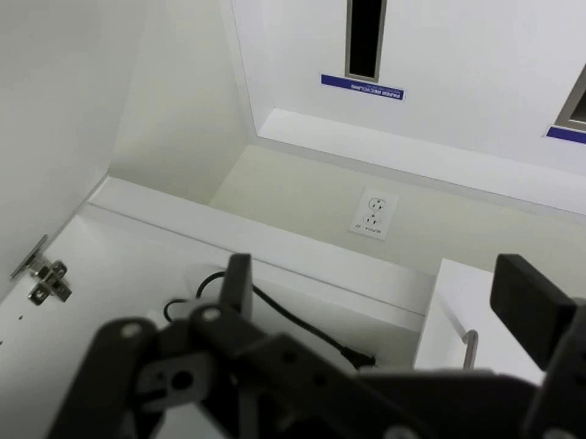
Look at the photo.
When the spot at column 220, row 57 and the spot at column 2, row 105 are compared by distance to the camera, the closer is the spot at column 2, row 105.
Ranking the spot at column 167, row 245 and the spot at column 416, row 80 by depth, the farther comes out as the spot at column 416, row 80.
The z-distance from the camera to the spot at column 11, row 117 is 483 mm.
